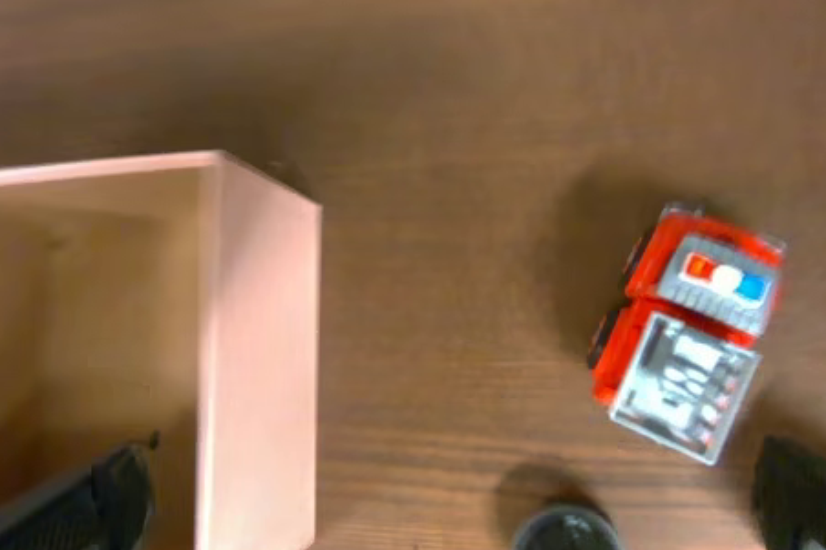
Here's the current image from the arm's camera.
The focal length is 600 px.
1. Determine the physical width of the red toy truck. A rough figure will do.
The real width of the red toy truck is roughly 2 inches.
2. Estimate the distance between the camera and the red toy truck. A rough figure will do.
From where the picture was taken, the red toy truck is about 8 inches away.
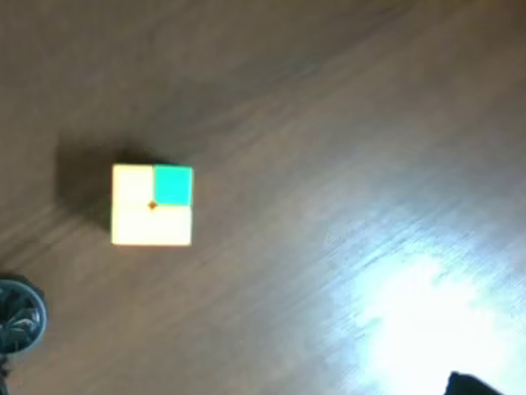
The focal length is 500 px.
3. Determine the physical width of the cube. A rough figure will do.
The real width of the cube is roughly 2 inches.
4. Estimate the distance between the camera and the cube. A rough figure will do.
From where the picture was taken, the cube is about 12 inches away.
